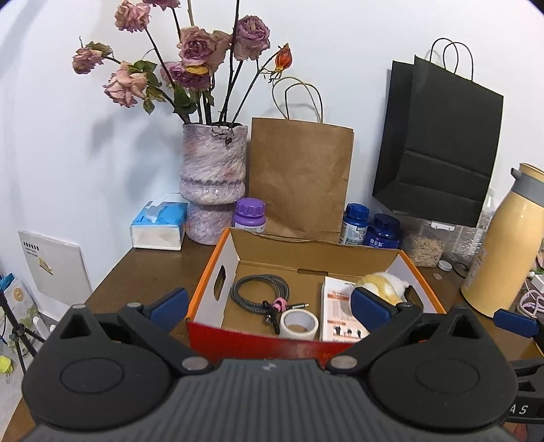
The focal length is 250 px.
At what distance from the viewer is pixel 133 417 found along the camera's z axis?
0.115 ft

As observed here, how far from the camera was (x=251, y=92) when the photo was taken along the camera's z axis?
0.48m

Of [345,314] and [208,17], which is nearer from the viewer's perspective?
[345,314]

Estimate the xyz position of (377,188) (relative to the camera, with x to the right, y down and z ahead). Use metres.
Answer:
(0.241, -0.088, 0.535)

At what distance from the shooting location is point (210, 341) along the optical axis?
23.9 cm

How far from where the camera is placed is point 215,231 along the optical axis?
1.630ft

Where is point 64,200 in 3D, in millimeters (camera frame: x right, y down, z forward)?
(-650, -82, 603)

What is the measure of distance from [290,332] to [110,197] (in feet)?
1.95

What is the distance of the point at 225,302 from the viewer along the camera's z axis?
0.35m

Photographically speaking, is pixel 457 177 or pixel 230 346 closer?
pixel 230 346

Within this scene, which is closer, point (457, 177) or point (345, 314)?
point (345, 314)

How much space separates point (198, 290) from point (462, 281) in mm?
589

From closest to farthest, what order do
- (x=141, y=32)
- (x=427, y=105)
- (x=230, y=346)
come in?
1. (x=230, y=346)
2. (x=427, y=105)
3. (x=141, y=32)

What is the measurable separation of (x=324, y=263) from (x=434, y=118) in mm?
361

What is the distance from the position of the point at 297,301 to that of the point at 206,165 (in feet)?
0.90

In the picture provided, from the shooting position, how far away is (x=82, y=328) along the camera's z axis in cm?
7.1

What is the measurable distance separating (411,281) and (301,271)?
0.20 meters

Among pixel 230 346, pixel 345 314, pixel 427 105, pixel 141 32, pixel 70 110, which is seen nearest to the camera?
pixel 230 346

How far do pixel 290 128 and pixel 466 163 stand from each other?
15.11 inches

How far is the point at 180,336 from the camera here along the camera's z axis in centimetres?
29.1

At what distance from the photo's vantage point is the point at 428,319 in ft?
0.27

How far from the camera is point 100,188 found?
58.6 centimetres

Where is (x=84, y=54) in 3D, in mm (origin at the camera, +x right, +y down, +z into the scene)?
(-331, -306, 278)
